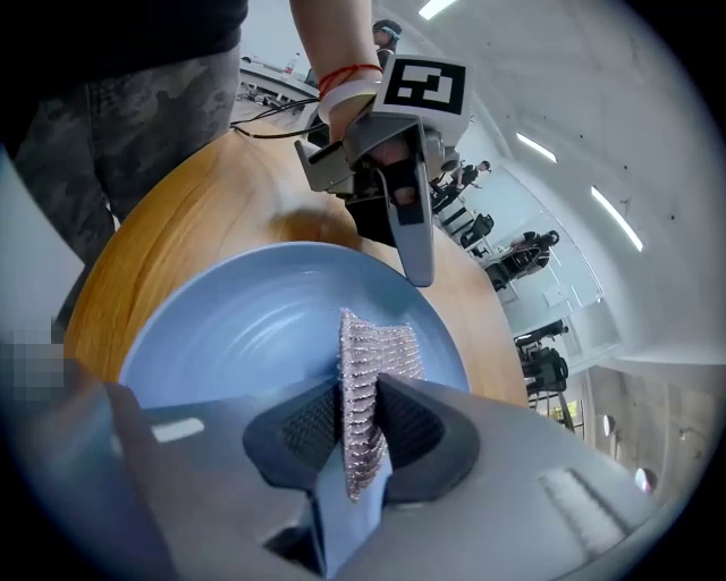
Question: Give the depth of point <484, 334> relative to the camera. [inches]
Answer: Point <484, 334> sits about 13.7in away.

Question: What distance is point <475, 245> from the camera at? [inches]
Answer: 100.9in.

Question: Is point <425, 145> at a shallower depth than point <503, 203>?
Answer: Yes.

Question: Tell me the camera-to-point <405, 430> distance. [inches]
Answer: Its depth is about 2.7in.

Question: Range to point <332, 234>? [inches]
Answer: That's 7.1in.

